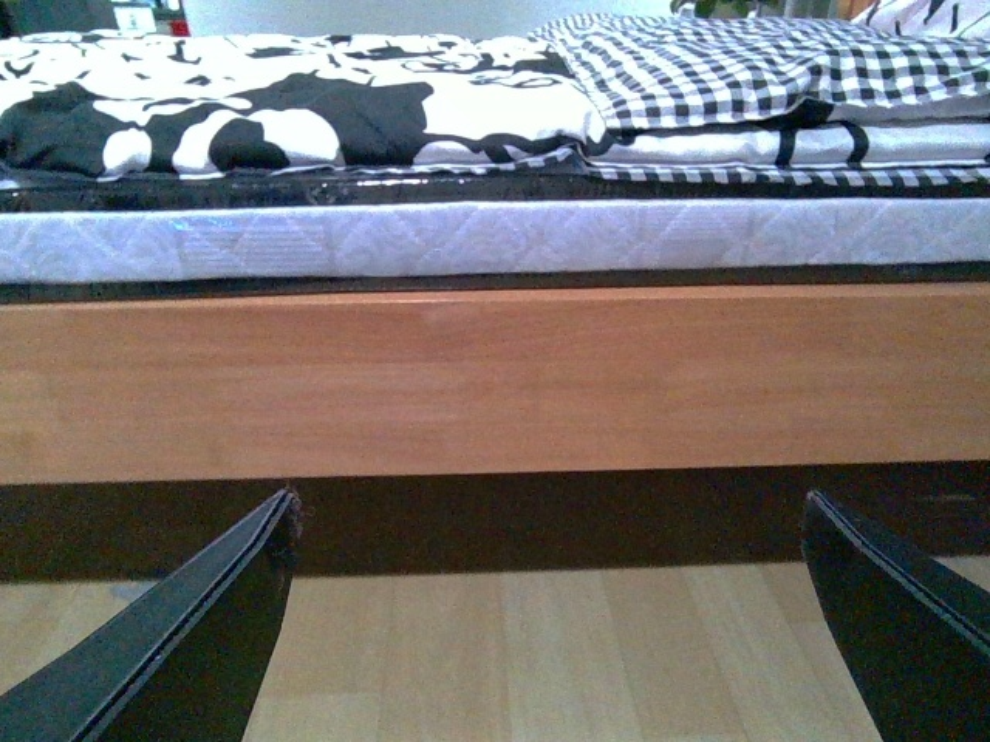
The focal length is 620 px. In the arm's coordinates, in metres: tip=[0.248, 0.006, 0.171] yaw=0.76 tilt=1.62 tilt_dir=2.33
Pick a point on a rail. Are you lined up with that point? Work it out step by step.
Rail: pixel (495, 379)
Where the gripper would land if it went straight down: below the image
Error right in the image ≈ -0.014 m
Error up in the image ≈ 0.357 m
Image right, in the arm's axes = (cos(yaw), sin(yaw)) = (cos(0.76), sin(0.76)) = (0.725, 0.689)
Image up, in the arm's axes = (-sin(yaw), cos(yaw)) = (-0.689, 0.725)
Move = error right × image right + error up × image up = -0.014 × (0.725, 0.689) + 0.357 × (-0.689, 0.725) = (-0.256, 0.249) m
New position = tip + move = (0.248, 0.006) + (-0.256, 0.249) = (-0.008, 0.255) m
Distance to move = √((-0.256)² + 0.249²) = 0.357 m
Lined up (within 0.02 m)? 0.357 ≥ 0.02, so no
